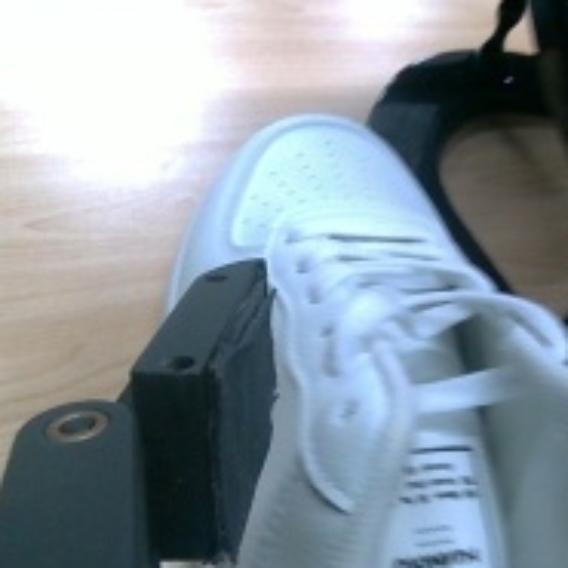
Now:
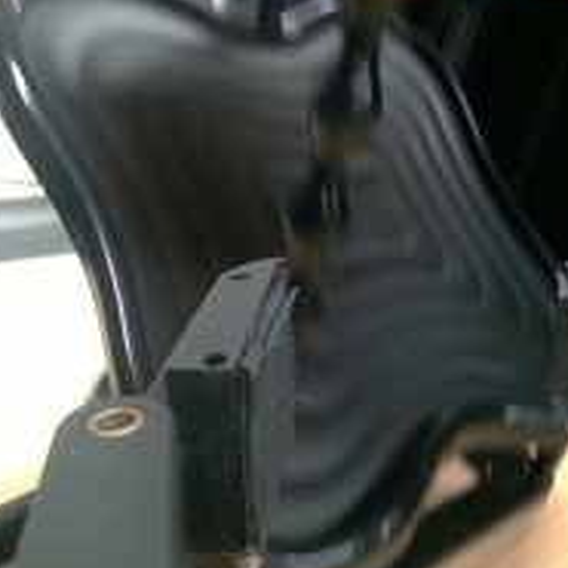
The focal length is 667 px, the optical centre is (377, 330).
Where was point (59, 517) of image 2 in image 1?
on the gripper
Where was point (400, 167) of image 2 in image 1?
out of view
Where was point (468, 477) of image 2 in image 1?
out of view
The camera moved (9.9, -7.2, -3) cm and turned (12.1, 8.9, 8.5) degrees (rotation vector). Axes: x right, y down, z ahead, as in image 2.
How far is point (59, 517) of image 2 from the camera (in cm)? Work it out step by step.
In image 1: it moves with the camera, so can't triangulate
Estimated depth ~ 6.1 cm
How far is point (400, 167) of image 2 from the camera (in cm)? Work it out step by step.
In image 1: out of view, so can't triangulate
Estimated depth ~ 37.4 cm
